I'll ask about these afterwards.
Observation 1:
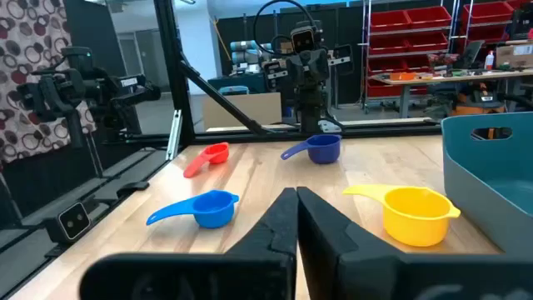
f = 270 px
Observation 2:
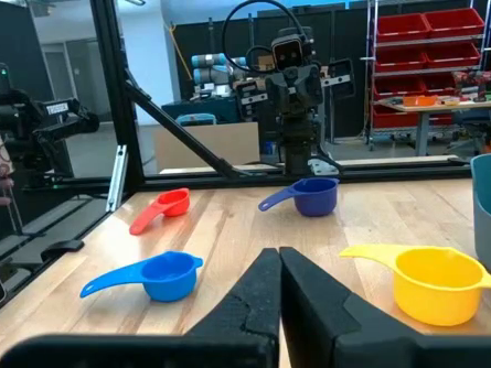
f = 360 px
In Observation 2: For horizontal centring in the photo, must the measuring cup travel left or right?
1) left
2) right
1)
